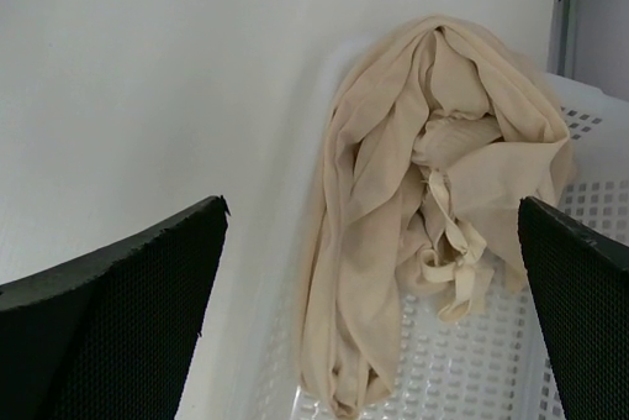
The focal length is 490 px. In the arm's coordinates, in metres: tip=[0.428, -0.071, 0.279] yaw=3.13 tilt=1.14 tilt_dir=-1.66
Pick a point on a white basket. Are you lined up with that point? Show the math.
White basket: pixel (475, 374)
Where the gripper would land if it went straight down: (324, 239)
Offset right in the picture ≈ 0.134 m
Offset up in the picture ≈ -0.102 m
Picture right, in the arm's axes = (cos(yaw), sin(yaw)) = (cos(3.13), sin(3.13)) = (-1.000, 0.012)
Picture up, in the arm's axes = (-sin(yaw), cos(yaw)) = (-0.012, -1.000)
Move = offset right * picture right + offset up * picture up = 0.134 * (-1.000, 0.012) + (-0.102) * (-0.012, -1.000) = (-0.133, 0.104) m
Goal = tip + move = (0.428, -0.071) + (-0.133, 0.104) = (0.295, 0.033) m
Length of the move = sqrt((-0.133)^2 + 0.104^2) = 0.169 m
Lined up (within 0.02 m)? 0.169 >= 0.02, so no
